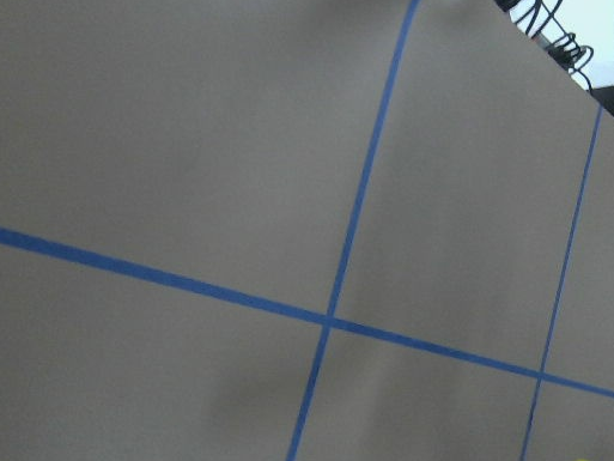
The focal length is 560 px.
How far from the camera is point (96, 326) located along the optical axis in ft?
1.250

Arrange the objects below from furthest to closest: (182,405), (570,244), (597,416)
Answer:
(597,416) > (570,244) > (182,405)

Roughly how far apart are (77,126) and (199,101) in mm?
94

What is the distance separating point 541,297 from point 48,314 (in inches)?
24.06

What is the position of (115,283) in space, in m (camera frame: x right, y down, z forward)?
(-0.135, 0.037, 0.388)

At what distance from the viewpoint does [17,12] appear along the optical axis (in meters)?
0.345

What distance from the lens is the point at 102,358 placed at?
385 mm

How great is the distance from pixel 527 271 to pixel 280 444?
15.89 inches

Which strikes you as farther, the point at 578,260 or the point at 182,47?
the point at 578,260

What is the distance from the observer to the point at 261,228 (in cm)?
46.2

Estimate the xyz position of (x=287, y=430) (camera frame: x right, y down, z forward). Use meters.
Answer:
(-0.017, 0.177, 0.488)

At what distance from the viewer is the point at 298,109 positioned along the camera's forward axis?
0.480m

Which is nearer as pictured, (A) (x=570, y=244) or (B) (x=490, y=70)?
(B) (x=490, y=70)

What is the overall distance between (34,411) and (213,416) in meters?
0.137

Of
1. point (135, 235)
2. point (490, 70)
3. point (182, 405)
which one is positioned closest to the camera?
point (135, 235)

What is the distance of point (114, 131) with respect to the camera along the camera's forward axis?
38.4 cm

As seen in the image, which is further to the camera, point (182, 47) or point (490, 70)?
point (490, 70)

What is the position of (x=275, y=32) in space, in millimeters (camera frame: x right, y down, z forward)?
(-26, -163, 462)

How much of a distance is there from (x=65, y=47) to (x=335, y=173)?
0.244 m

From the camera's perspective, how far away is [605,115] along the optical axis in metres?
0.817

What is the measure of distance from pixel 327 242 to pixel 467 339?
0.244m

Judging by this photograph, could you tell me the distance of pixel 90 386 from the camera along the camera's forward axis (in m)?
0.380

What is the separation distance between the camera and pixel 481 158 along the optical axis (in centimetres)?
64.1
